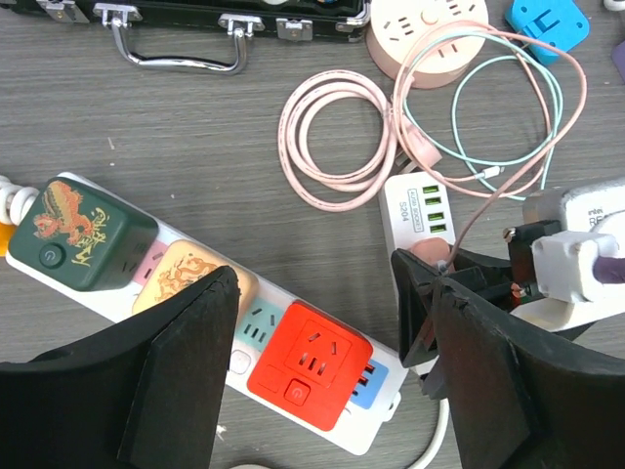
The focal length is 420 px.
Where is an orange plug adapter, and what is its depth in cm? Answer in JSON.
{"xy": [317, 354], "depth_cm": 25.4}
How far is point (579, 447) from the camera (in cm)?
6.3
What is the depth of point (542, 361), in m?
0.074
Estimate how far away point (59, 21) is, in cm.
35.1
